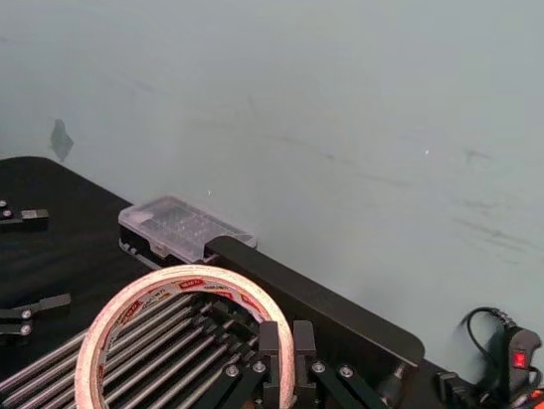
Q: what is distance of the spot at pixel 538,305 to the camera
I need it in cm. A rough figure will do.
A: 32 cm
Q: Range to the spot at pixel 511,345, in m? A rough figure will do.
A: 0.32 m
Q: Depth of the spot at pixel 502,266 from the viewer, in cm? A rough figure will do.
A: 33 cm
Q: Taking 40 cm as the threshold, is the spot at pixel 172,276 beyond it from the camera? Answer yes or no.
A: no
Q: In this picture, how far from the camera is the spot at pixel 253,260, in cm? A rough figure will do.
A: 37 cm
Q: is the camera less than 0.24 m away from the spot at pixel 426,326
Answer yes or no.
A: no
